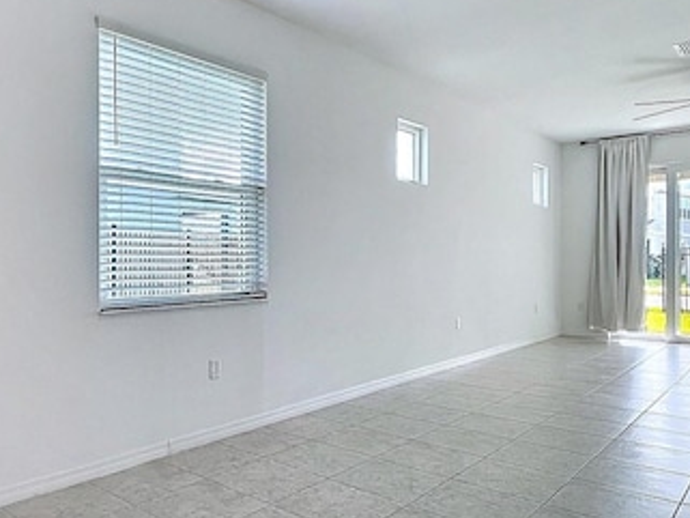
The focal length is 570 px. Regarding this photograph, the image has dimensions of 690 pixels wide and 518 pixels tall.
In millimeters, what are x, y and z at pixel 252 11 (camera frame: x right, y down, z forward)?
(-613, -1589, 3582)

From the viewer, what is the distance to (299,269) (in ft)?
13.1

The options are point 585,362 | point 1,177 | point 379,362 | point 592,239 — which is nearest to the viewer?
point 1,177

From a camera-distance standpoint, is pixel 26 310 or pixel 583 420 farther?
pixel 583 420

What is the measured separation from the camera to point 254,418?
3.63 m

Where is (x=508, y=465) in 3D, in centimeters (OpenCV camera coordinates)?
(81, 107, 324)

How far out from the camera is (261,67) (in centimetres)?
364

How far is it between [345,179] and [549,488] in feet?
7.95

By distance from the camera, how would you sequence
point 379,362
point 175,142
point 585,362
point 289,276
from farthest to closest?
point 585,362
point 379,362
point 289,276
point 175,142

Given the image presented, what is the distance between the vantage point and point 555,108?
21.9 feet

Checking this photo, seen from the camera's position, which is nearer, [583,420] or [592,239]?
[583,420]

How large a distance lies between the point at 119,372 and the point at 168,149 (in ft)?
4.05

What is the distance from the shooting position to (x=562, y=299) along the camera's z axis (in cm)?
875

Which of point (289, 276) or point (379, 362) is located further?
point (379, 362)

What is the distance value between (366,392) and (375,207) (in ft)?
4.84

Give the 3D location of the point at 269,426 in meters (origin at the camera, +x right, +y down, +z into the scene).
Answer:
(-0.51, 1.07, 3.69)

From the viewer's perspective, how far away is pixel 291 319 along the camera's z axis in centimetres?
391

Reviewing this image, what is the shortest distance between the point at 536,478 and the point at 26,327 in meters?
2.56

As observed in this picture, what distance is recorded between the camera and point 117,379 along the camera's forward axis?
280cm

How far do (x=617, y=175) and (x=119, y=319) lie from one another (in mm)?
7240

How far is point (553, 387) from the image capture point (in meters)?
5.20

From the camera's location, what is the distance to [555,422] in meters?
4.12

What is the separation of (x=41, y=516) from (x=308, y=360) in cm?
211
